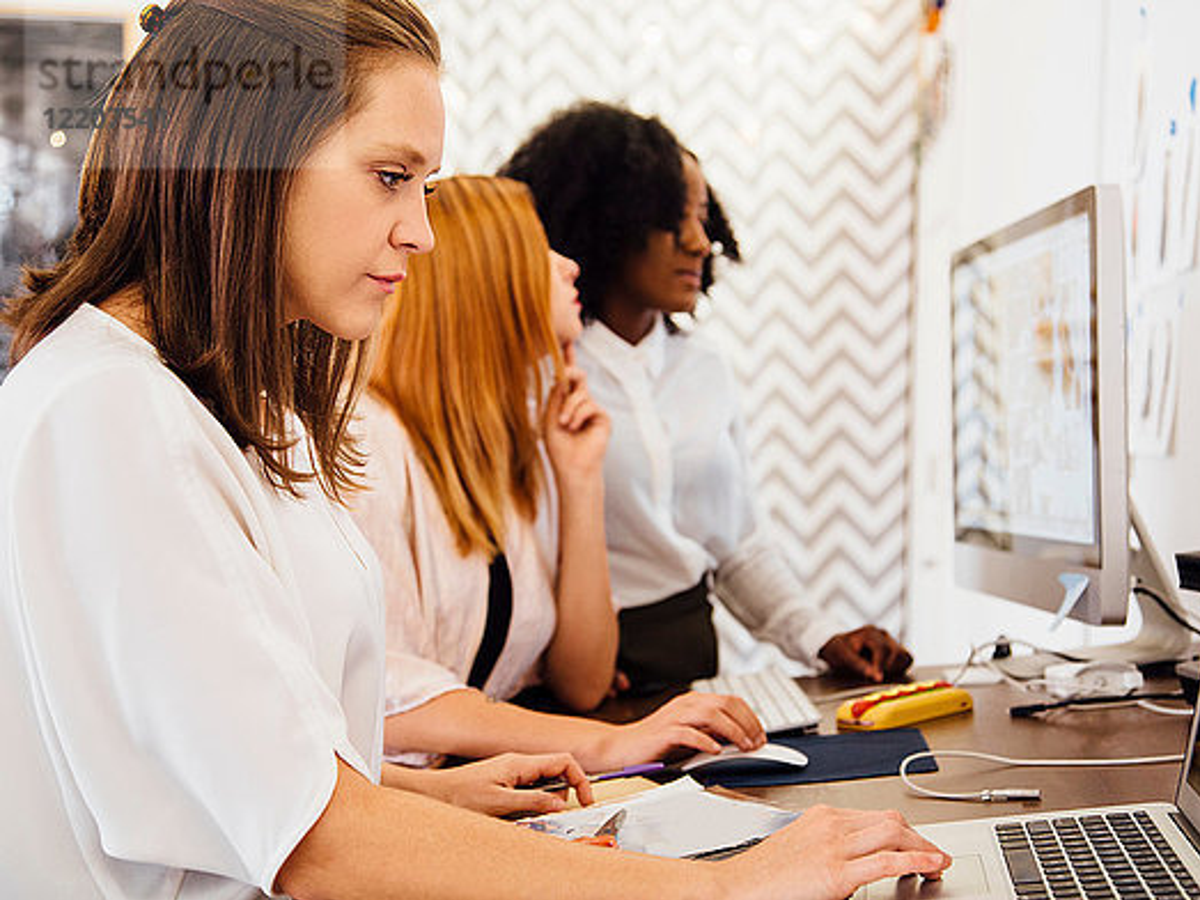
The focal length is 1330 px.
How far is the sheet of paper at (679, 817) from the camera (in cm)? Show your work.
Opposite edges: (527, 820), (792, 820)
Real span: about 21.0 cm
Span in the image = 792 - 527 = 265 px
Distance from the camera = focal length * real span / span in the image = 1330 * 21.0 / 265 = 105.4 cm
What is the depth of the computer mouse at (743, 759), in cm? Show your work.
Opposite edges: (678, 766), (809, 762)
Real span: about 12.6 cm
Span in the image = sqrt((809 - 678)^2 + (766 - 762)^2) = 131 px
Distance from the camera = focal length * real span / span in the image = 1330 * 12.6 / 131 = 127.9 cm
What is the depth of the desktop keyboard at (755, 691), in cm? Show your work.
Opposite edges: (691, 686), (821, 719)
Real span: about 16.1 cm
Span in the image = sqrt((821 - 691)^2 + (719 - 686)^2) = 134 px
Distance from the camera = focal length * real span / span in the image = 1330 * 16.1 / 134 = 159.8 cm
